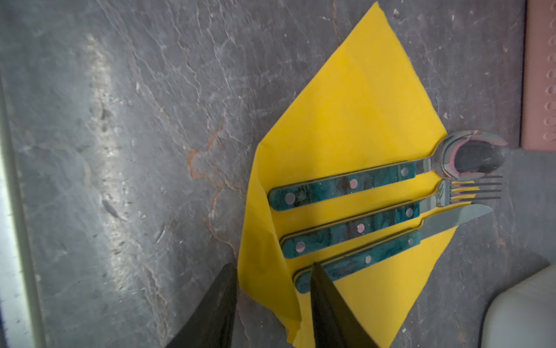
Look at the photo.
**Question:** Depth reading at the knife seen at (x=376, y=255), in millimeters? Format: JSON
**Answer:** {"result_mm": 144}

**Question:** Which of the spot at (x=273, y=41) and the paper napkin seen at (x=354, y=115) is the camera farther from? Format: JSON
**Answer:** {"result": "paper napkin seen at (x=354, y=115)"}

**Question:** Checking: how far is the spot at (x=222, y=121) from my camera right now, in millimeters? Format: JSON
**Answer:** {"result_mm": 105}

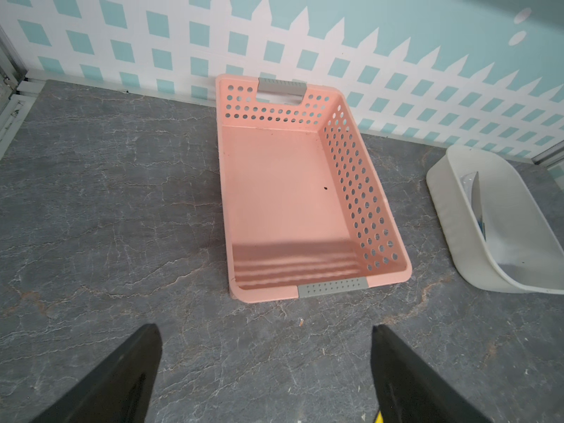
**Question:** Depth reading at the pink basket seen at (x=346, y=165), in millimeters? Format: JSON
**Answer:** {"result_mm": 387}

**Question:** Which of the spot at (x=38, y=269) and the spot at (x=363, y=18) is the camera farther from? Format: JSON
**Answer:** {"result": "spot at (x=363, y=18)"}

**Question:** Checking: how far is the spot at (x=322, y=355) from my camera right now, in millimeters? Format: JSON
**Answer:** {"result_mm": 295}

